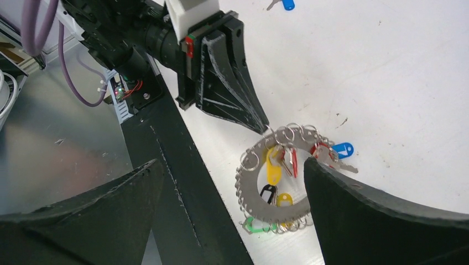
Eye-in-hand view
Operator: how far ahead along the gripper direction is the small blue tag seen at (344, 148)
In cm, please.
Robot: 13.0 cm
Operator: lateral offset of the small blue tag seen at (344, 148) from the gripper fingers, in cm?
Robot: 16.5 cm right
